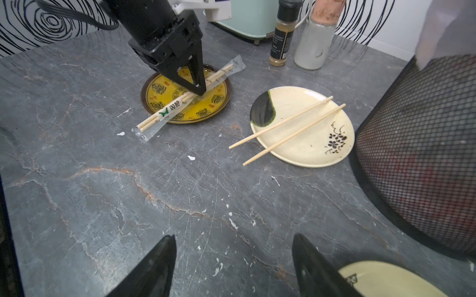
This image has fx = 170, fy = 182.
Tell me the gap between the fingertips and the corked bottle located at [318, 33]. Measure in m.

Distance is 0.364 m.

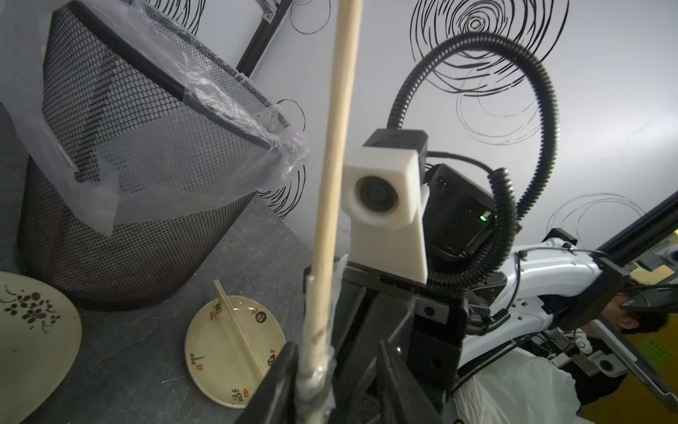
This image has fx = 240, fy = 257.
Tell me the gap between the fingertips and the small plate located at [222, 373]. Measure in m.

Distance is 0.299 m.

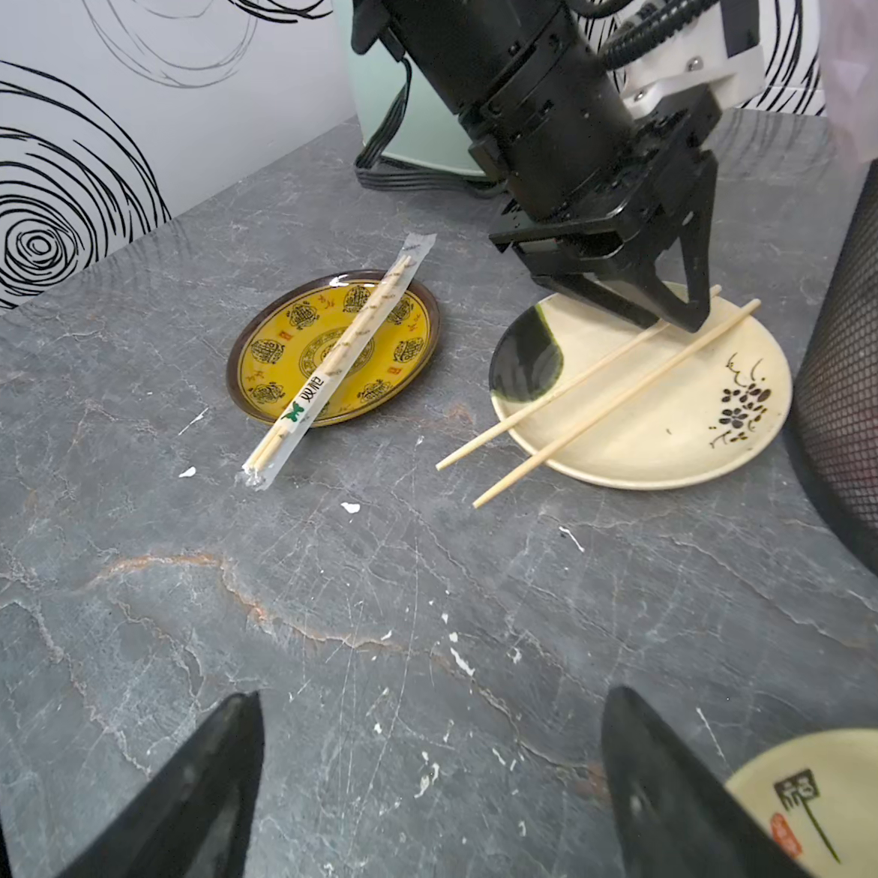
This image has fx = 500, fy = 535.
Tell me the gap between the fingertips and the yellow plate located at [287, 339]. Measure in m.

Distance is 0.323 m.

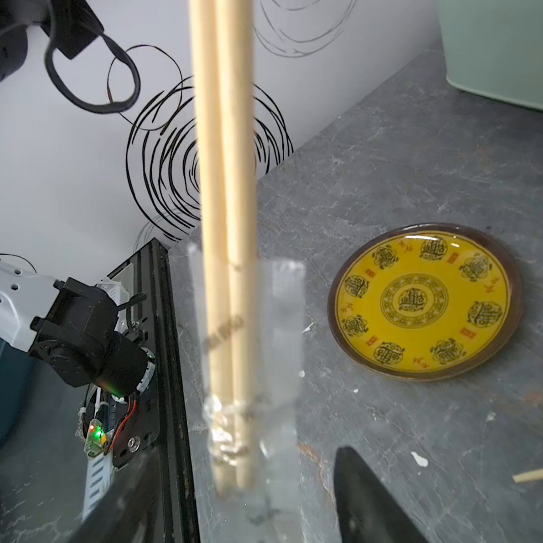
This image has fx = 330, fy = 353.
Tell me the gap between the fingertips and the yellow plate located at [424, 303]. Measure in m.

Distance is 0.252 m.

